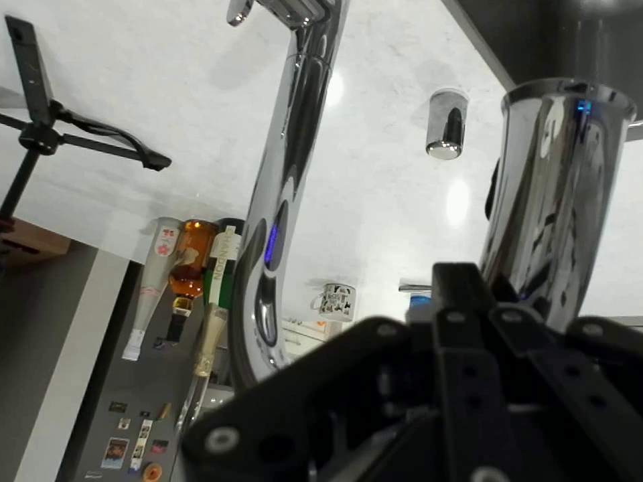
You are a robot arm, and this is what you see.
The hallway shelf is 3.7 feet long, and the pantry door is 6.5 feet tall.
<question>Estimate the camera's range to the faucet nozzle at [558, 201].</question>
<answer>Around 157 millimetres.</answer>
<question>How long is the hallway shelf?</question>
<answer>The hallway shelf is 3.7 feet long.</answer>
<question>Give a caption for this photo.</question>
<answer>A black gripper reaches over a pale kitchen counter near shiny chrome fixtures and a group of bottles.</answer>
<question>Range to the spot at pixel [353, 31]?</question>
<answer>Around 487 millimetres.</answer>
<question>What's the camera's distance to the spot at pixel [20, 385]?</question>
<answer>Around 2490 millimetres.</answer>
<question>Which of the spot at pixel [59, 271] and the spot at pixel [115, 101] is at the greater distance from the camera?</question>
<answer>The spot at pixel [59, 271].</answer>
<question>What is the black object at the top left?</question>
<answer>It is a black stand with thin legs, like a small tripod.</answer>
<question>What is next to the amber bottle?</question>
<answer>The amber bottle stands between a pale frosted bottle and a dark green one.</answer>
